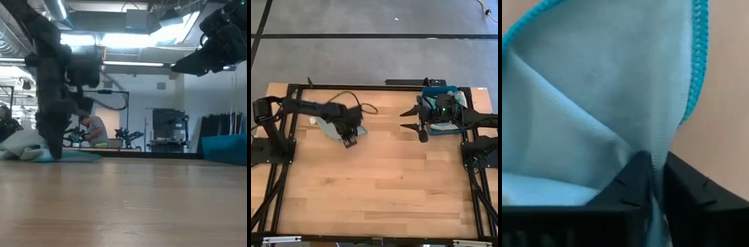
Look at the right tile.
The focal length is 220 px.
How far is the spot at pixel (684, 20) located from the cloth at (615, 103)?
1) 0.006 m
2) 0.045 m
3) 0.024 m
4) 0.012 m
2
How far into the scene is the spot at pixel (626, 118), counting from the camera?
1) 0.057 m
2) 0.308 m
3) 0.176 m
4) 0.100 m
4
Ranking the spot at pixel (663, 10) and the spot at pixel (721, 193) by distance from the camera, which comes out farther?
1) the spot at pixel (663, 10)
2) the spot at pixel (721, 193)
1
